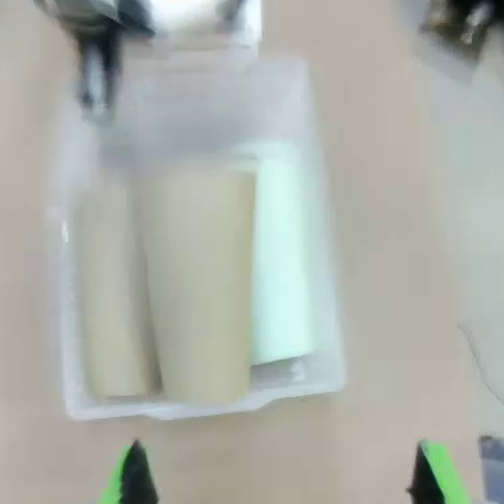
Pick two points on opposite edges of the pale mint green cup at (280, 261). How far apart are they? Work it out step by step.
Actual size ≈ 15.8 cm
Edge pixels: (278, 159), (283, 358)
Apparent size = √((283 − 278)² + (358 − 159)²) = 199 px
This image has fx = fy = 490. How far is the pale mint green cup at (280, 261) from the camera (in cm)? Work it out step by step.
Depth = focal length × actual size ÷ apparent size = 490 × 15.8 ÷ 199 = 38.9 cm
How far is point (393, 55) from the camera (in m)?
0.506
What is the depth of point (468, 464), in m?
0.438
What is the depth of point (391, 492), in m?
0.420
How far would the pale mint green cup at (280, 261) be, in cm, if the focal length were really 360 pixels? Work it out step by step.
Depth = focal length × actual size ÷ apparent size = 360 × 15.8 ÷ 199 = 28.6 cm
